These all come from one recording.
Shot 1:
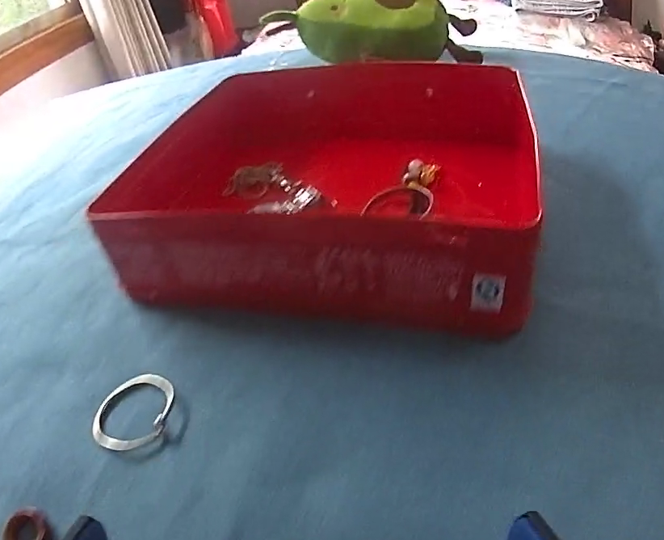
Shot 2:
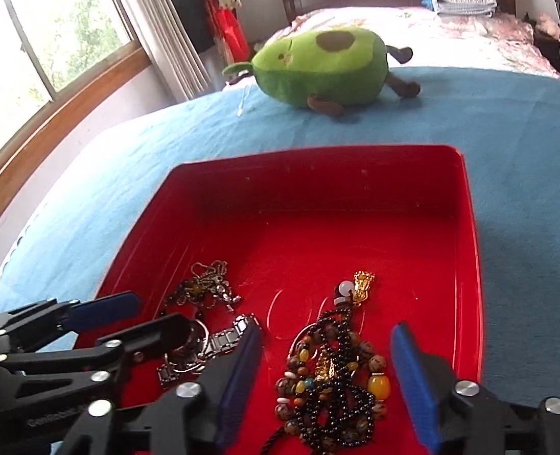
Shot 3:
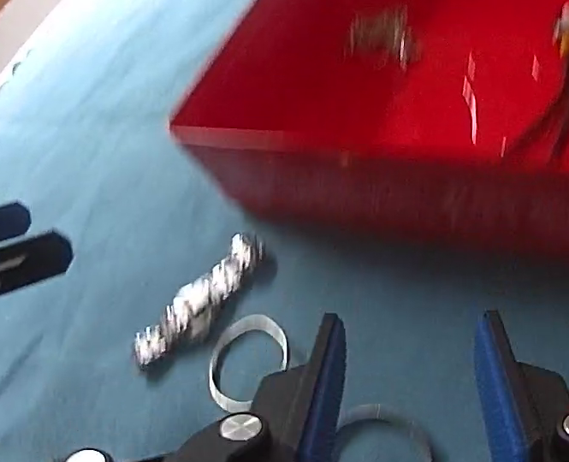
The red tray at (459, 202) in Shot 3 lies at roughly 0.18 meters from the camera.
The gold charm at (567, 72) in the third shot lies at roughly 0.24 meters from the camera.
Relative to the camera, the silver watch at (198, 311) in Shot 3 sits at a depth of 0.27 meters.
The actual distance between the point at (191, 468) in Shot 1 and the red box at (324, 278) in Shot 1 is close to 0.11 meters.
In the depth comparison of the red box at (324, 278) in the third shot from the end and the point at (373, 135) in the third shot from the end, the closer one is the red box at (324, 278) in the third shot from the end.
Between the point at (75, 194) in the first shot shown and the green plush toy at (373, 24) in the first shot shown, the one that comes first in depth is the point at (75, 194) in the first shot shown.
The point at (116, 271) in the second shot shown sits 0.23 meters from the camera.
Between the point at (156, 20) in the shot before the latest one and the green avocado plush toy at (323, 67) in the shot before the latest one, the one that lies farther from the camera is the point at (156, 20) in the shot before the latest one.
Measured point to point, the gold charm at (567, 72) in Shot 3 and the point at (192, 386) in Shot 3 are 0.25 meters apart.
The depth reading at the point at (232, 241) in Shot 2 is 0.29 meters.
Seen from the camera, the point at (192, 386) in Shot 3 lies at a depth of 0.26 meters.
